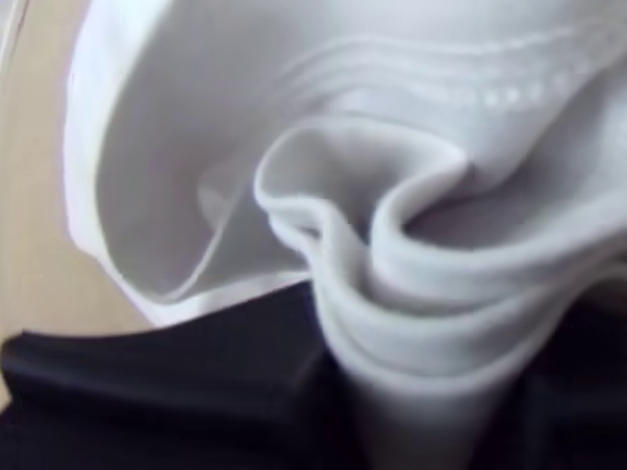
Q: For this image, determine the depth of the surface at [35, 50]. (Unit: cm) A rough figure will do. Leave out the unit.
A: 37
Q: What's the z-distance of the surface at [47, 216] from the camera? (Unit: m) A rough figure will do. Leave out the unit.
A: 0.30
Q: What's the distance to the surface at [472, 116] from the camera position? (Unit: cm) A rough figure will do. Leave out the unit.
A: 8
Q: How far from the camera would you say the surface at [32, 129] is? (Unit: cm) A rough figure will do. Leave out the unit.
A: 35
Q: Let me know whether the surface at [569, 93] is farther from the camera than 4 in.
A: No.
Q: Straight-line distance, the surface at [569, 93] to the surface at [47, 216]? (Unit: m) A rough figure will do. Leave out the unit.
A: 0.31
